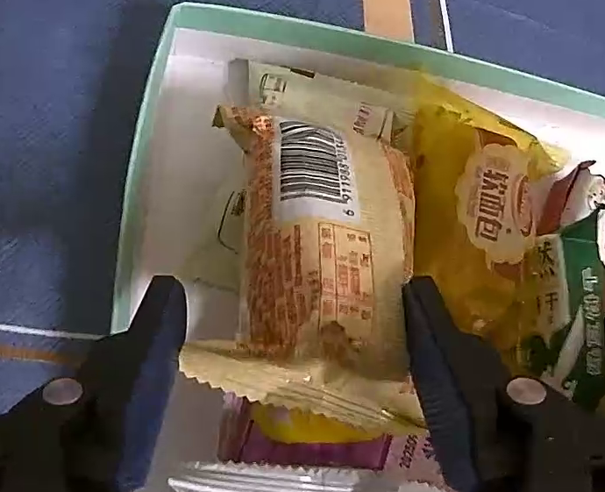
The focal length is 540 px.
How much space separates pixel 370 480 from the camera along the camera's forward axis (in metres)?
0.134

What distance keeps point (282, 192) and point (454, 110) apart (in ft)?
0.280

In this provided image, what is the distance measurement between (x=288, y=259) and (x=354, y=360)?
2.9 centimetres

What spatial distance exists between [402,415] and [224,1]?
0.176 m

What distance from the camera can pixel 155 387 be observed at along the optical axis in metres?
0.092

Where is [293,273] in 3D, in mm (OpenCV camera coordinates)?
(-2, 7, 129)

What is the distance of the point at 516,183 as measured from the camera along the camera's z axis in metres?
0.169

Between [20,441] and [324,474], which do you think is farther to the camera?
[324,474]

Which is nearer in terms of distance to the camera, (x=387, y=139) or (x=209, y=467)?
(x=209, y=467)

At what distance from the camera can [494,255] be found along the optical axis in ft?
0.529

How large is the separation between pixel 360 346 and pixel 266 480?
42mm

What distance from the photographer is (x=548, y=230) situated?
214 millimetres

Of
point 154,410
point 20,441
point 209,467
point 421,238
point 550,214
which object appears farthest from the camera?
point 550,214

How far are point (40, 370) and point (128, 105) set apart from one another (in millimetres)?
100

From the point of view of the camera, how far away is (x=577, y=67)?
10.73 inches

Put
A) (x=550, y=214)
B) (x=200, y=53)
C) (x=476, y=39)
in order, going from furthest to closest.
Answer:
1. (x=476, y=39)
2. (x=550, y=214)
3. (x=200, y=53)

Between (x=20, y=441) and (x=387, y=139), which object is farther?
(x=387, y=139)

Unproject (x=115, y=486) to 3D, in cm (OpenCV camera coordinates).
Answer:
(-2.6, 3.5, 6.9)

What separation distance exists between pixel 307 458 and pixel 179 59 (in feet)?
0.474

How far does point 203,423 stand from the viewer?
0.558 ft

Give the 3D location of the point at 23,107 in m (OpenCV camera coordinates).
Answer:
(-0.102, -0.047, 0.173)

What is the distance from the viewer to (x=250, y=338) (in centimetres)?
12.9

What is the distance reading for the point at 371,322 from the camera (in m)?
0.129
